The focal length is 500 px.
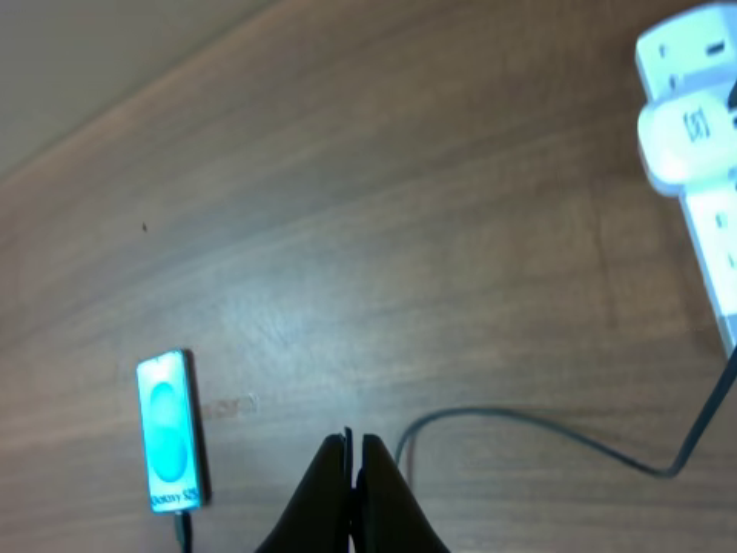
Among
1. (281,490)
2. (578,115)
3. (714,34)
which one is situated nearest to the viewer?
(714,34)

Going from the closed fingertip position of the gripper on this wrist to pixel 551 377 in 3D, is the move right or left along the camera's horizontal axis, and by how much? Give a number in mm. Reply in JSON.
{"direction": "right", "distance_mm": 121}

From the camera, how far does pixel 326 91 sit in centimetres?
44.4

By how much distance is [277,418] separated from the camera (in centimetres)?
41.8

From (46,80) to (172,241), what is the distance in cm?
24.0

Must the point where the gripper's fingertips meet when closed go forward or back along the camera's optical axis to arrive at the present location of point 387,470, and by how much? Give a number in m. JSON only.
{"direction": "back", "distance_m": 0.020}

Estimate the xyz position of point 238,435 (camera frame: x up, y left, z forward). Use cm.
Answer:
(-13.9, 11.4, 43.3)

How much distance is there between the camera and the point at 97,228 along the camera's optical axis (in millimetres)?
573

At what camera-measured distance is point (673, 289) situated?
0.30 metres

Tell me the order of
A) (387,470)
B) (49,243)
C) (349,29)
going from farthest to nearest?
(49,243) > (349,29) > (387,470)

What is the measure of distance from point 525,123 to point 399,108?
0.340ft

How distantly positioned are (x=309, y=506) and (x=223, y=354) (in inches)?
16.24

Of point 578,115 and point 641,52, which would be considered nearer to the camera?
point 641,52

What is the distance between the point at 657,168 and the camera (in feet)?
0.89

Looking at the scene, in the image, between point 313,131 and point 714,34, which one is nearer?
point 714,34

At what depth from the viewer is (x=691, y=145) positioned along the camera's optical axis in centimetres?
25.7

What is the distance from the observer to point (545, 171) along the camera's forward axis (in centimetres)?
34.6

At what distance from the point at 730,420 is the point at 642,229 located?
4.63 inches

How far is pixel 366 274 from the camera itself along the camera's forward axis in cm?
39.9

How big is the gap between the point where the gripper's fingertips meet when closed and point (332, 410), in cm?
31.0

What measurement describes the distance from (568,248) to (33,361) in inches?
24.35

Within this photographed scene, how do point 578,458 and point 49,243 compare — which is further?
point 49,243

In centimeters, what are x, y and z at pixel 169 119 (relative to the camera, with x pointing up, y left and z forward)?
(17.3, 21.9, 53.9)

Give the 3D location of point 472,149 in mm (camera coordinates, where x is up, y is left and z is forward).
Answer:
(94, -77, 372)

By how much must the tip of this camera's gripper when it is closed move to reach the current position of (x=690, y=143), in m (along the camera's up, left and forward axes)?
(0.103, -0.167, 0.162)

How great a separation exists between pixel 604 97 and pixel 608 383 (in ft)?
0.61

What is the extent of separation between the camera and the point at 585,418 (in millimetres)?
312
